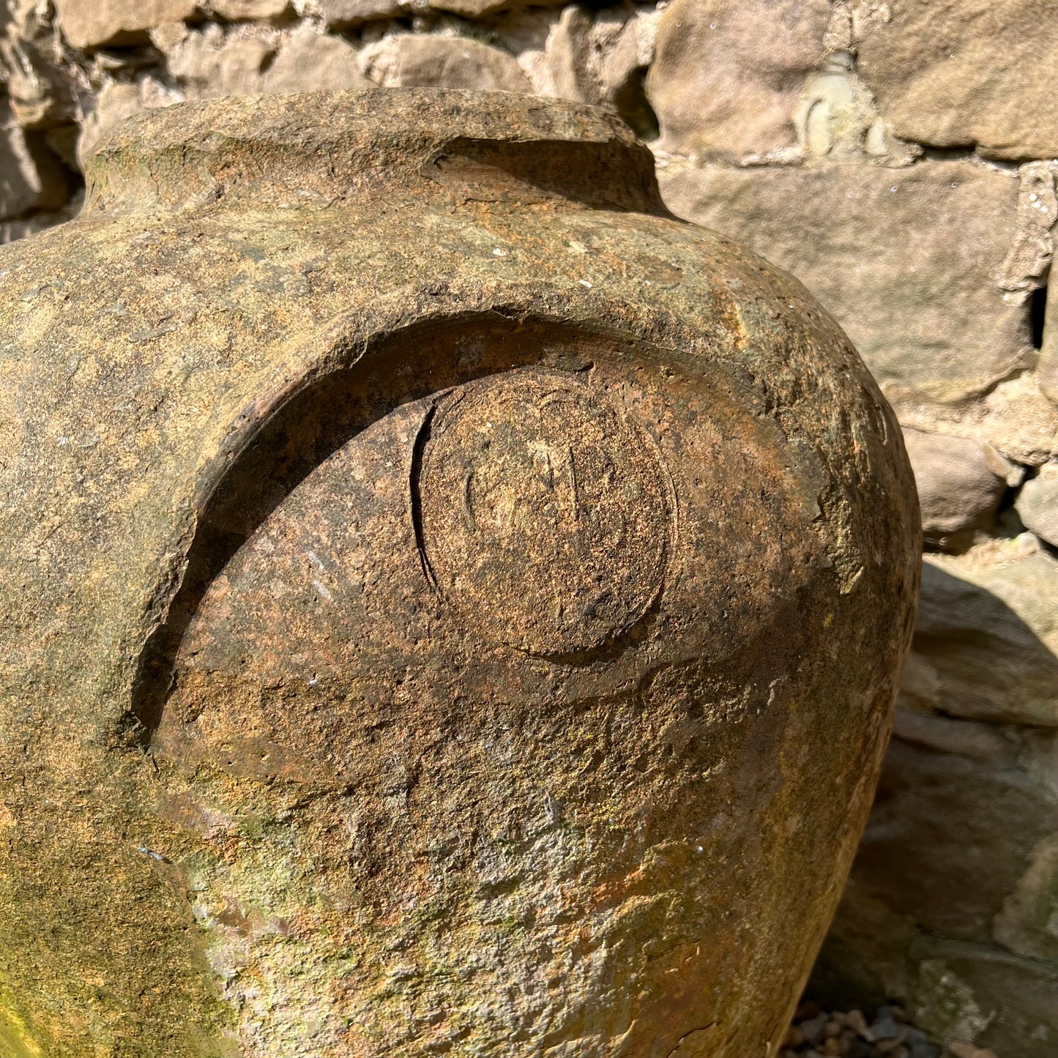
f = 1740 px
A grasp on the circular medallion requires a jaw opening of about 101 mm.
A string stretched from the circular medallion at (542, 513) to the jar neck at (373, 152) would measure 192 mm.
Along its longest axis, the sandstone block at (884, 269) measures 252 mm.
